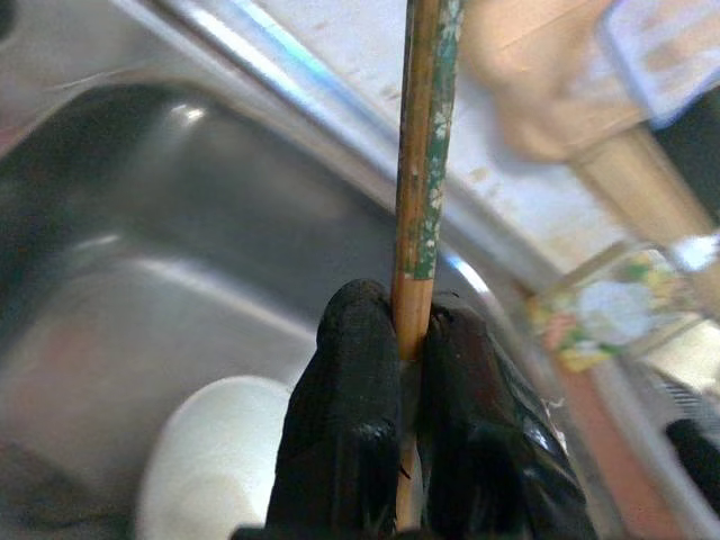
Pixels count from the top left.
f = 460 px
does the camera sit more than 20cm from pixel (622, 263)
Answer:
Yes
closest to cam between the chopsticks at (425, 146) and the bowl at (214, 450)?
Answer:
The chopsticks
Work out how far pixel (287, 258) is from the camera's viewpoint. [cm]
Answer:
About 34.9cm
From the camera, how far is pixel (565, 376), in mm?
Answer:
About 400mm
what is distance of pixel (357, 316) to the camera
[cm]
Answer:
About 7.7cm
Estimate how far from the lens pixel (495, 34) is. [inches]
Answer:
About 13.1in
